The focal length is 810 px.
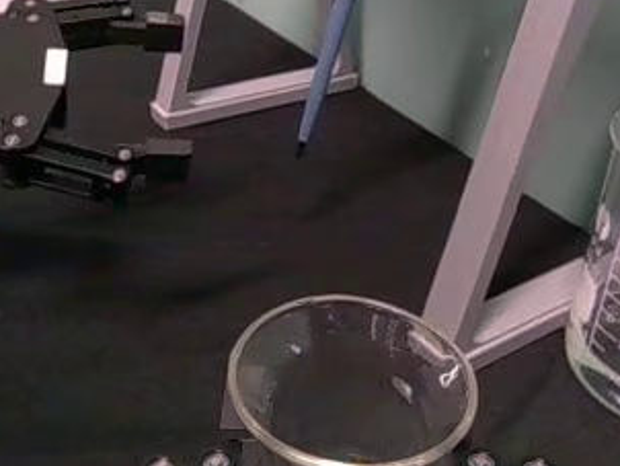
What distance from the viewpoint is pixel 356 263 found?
44.0 cm

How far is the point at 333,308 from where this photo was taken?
16.5 cm

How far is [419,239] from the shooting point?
464 millimetres

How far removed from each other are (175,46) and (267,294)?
13.3cm

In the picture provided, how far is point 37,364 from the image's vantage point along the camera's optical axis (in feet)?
1.203

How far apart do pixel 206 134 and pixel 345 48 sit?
0.143 m

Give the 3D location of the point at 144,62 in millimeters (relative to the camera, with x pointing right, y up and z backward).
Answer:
(-136, 140, -655)

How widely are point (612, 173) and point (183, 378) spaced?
0.663 ft

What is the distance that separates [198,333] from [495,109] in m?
0.173

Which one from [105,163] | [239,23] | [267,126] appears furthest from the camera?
[239,23]

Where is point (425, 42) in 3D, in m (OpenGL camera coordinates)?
(0.082, 0.135, -0.561)

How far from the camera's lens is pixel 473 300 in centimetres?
35.2

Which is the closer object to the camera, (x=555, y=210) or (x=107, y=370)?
(x=107, y=370)

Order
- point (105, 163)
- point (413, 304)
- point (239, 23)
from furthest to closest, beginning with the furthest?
point (239, 23)
point (413, 304)
point (105, 163)

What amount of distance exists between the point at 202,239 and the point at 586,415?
216 mm

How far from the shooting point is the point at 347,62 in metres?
0.626

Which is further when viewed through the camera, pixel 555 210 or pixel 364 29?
pixel 364 29

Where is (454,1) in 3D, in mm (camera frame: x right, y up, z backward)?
(96, 154, -525)

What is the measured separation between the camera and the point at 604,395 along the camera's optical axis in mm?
358

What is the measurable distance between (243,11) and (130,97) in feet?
0.714

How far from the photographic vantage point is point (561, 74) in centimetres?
30.8

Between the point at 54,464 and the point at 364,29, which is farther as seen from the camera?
the point at 364,29

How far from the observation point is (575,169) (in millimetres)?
479
